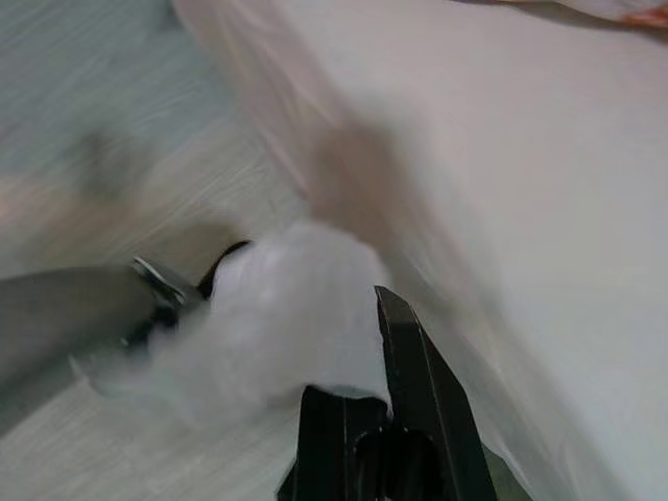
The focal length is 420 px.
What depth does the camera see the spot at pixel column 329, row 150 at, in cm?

Somewhere near 26.6 cm.

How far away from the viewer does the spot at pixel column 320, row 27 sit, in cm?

It's 24.3 cm away.

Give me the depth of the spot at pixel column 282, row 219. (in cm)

It's roughly 68.3 cm from the lens.

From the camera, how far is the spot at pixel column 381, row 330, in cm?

Estimated at 8.0 cm.

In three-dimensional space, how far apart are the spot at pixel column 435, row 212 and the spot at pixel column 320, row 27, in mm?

It's about 125 mm.

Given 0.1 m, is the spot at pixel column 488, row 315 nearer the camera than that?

no

